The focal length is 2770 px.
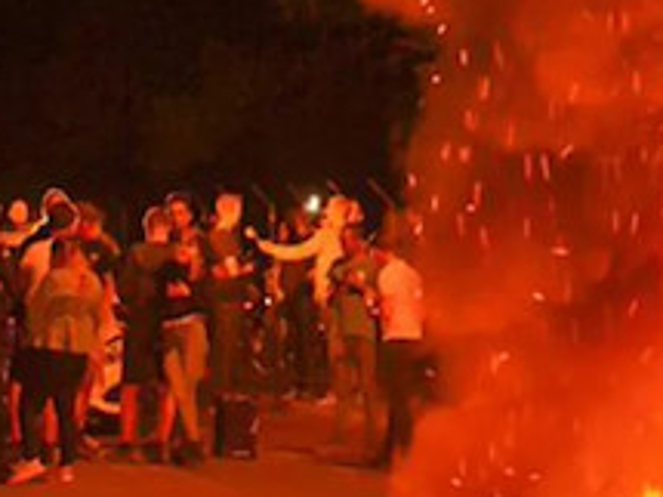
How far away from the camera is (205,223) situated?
2183 cm

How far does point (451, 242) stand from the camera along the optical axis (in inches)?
749

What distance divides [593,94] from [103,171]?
2857 cm

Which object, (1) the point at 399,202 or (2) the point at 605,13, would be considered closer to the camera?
(2) the point at 605,13

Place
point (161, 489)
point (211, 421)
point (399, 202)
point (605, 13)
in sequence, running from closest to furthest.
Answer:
1. point (605, 13)
2. point (161, 489)
3. point (211, 421)
4. point (399, 202)

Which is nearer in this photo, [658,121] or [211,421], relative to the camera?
[658,121]

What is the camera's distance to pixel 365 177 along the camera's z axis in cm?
3434

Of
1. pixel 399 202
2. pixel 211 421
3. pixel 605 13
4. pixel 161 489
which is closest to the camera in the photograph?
pixel 605 13

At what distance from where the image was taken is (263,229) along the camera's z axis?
37.0 m

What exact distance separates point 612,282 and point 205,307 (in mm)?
7089

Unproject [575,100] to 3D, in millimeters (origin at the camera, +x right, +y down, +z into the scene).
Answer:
(1003, -611, 11514)

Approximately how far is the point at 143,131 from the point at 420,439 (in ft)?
60.1

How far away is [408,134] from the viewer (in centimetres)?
3182

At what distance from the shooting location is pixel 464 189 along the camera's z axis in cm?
1784

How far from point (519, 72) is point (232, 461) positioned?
8.38 m

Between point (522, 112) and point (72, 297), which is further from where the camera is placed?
point (72, 297)

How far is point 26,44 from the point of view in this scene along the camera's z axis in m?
40.1

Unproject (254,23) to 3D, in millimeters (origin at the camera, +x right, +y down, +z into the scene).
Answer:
(-989, -2894, 35606)

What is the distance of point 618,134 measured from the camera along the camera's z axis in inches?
451

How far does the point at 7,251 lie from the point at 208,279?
6.20ft

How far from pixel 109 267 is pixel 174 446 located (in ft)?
4.73

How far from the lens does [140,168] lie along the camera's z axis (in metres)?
38.9

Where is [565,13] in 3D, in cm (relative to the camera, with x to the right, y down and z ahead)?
(94, -94, 1116)
